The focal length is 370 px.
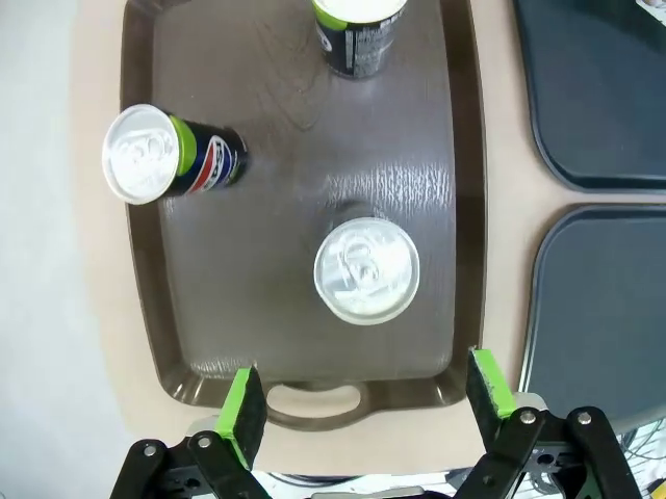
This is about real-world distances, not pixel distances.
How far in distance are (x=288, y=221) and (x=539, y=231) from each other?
0.696 ft

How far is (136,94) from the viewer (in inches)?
10.24

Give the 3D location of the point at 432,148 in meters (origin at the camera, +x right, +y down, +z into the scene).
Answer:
(0.071, -0.094, 0.275)

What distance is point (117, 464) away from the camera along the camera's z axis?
39.5 cm

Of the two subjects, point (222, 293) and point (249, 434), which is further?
point (222, 293)

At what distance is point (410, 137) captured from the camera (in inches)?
10.79

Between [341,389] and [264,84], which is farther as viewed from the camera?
[341,389]

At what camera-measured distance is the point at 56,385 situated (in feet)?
1.196

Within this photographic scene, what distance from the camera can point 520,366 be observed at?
12.73 inches

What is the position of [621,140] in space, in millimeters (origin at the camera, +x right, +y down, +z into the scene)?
(258, -118, 263)

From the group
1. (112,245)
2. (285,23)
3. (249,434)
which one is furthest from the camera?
(112,245)

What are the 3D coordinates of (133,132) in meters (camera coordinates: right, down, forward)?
(-0.109, -0.072, 0.169)

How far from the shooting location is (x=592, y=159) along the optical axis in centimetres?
27.0

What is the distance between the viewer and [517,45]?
251 mm

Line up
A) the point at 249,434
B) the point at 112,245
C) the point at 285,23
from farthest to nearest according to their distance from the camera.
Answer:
the point at 112,245 → the point at 285,23 → the point at 249,434

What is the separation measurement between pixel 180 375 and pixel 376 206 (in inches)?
9.46

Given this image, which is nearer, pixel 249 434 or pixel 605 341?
pixel 249 434

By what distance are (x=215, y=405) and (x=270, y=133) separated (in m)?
0.246

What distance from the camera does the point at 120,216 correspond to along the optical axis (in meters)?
0.302

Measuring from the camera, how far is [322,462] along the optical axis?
14.34 inches

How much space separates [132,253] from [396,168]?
22.9 cm

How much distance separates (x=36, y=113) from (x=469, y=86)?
0.418m

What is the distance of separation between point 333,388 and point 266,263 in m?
0.130
